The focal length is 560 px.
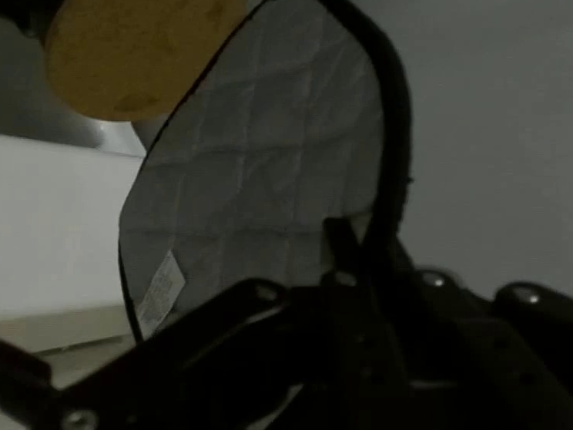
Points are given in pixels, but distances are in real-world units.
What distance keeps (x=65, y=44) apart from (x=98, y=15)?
0.034 meters

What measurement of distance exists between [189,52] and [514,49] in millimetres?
282

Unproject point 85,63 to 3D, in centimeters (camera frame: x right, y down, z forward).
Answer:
(-15.9, -11.9, 43.3)

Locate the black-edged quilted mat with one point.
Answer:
(256, 147)

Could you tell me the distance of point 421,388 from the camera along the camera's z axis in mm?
99

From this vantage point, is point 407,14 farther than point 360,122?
Yes

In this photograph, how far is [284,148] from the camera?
197 millimetres

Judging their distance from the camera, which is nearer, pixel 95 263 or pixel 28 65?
pixel 95 263

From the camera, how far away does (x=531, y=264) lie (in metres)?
0.478

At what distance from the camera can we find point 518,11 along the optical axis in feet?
1.631

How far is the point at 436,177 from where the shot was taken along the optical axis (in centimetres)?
53.1

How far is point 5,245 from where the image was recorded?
1.347 ft

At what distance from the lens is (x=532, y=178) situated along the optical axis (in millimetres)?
483

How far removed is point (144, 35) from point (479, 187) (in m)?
0.313

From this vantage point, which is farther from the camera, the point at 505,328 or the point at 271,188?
the point at 271,188

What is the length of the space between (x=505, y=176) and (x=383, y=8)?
20.7cm

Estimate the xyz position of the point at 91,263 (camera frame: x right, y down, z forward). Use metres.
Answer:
(-0.164, 0.041, 0.467)

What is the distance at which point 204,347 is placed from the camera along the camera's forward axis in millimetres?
102
